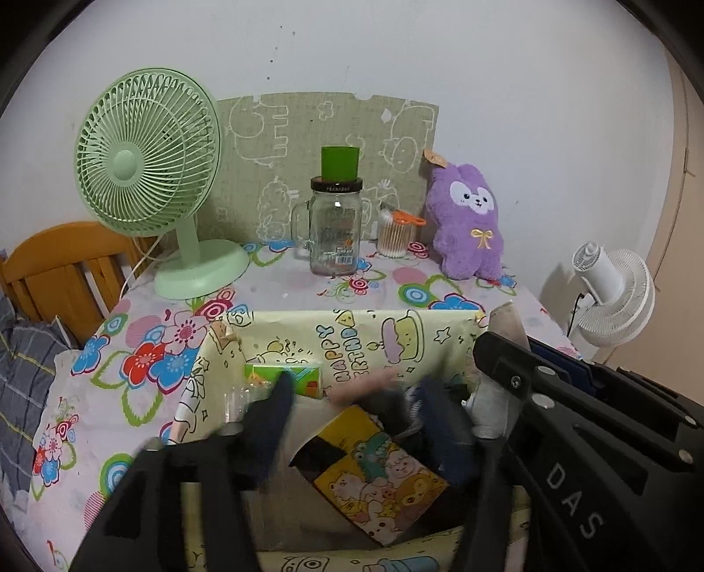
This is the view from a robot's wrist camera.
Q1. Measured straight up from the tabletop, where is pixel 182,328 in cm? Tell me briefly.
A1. Measured up from the tabletop, pixel 182,328 is at 0.0 cm.

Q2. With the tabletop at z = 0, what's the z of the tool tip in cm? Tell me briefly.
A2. To bring its tips level with the tabletop, the hand must descend 10.1 cm.

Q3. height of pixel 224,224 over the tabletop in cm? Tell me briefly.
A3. Pixel 224,224 is 4.0 cm above the tabletop.

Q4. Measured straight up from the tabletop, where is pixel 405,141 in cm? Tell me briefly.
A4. Pixel 405,141 is 19.7 cm above the tabletop.

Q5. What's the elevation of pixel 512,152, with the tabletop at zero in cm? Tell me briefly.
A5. Relative to the tabletop, the height of pixel 512,152 is 22.4 cm.

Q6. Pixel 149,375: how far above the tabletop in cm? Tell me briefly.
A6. Measured up from the tabletop, pixel 149,375 is at 0.0 cm.

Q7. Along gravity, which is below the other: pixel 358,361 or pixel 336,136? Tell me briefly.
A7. Of pixel 358,361 and pixel 336,136, pixel 358,361 is lower.

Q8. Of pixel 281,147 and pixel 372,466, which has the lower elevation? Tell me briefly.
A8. The one that's lower is pixel 372,466.

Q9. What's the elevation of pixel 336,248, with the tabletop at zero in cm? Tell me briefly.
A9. Pixel 336,248 is 4.6 cm above the tabletop.

